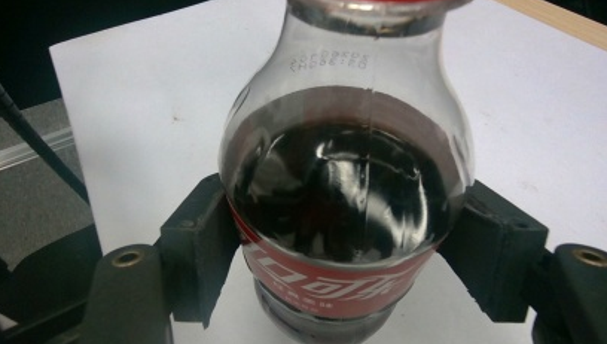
Question: Give me the range from the camera to the surface at x=301, y=234. Round it. Spell it out.
Answer: Seven centimetres

Question: How much larger is the depth of the surface at x=548, y=213 than that of the surface at x=264, y=213? Round it. Spell it out.
Answer: Fifteen centimetres

Question: Please tell me whether the bottle at x=348, y=195 or the surface at x=554, y=63 is farther from the camera.
Answer: The surface at x=554, y=63

